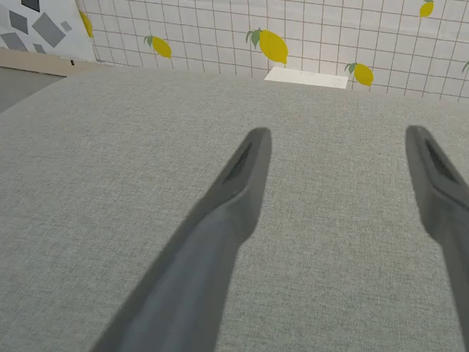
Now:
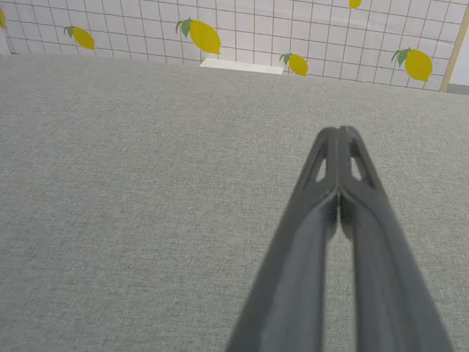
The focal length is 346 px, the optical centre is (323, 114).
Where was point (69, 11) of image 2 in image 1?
[149, 22]
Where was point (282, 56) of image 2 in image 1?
[347, 66]
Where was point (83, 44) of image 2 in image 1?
[160, 52]
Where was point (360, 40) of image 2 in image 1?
[430, 50]
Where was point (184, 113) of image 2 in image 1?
[275, 135]
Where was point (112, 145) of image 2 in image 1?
[211, 168]
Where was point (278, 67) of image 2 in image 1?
[343, 76]
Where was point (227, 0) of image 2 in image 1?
[296, 10]
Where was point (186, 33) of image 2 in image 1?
[255, 42]
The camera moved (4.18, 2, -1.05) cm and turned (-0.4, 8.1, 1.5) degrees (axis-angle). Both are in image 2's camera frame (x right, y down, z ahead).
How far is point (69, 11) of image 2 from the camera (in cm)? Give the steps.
Match in image 1: (149, 22)
Lens distortion: too large to triangulate
Estimated depth ≈ 87.3 cm
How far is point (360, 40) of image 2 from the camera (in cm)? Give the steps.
Match in image 1: (430, 50)
Lens distortion: small
Corrected for the turn = (430, 50) rotated by (0.4, -8.1, -1.5) degrees = (377, 48)
Parallax in x = 377 − 360 = 17 px
Pixels from centre = 377 − 323 = 54 px
Depth = (focal length × move right − pixels from centre × move ahead) ÷ parallax = (346 × 4.18 − 54 × (-1.05)) ÷ 17 = (1446.28 − (-56.7)) ÷ 17 = 1502.98 ÷ 17 = 88.4 cm
